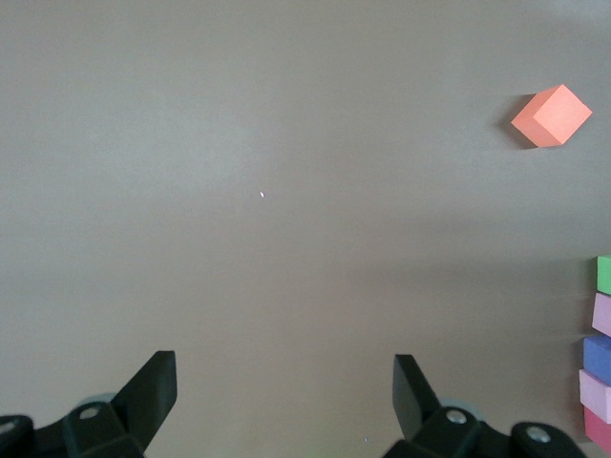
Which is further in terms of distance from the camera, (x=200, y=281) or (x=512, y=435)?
(x=200, y=281)

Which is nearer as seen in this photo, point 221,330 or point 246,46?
point 246,46

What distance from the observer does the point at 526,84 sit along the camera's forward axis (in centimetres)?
58.0

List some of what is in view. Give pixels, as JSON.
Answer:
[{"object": "green block", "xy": [604, 274]}]

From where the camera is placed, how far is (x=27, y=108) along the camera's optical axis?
594mm

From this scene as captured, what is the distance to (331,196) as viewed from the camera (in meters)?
0.610

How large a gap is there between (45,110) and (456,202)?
688 mm

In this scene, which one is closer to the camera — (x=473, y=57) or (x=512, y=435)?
(x=512, y=435)

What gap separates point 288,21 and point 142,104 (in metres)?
0.266

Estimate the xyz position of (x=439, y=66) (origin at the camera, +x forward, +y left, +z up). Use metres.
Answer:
(0.578, -0.206, 0.262)

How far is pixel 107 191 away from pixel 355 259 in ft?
1.409

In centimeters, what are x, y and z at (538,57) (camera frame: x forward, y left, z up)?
(57.4, -36.1, 27.5)

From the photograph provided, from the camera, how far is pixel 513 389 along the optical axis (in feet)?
2.150

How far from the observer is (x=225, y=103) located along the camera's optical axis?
0.590m

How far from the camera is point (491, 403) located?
2.163ft

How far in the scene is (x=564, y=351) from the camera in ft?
2.114

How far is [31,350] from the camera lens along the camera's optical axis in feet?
2.151

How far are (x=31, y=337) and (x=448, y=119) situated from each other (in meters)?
0.808
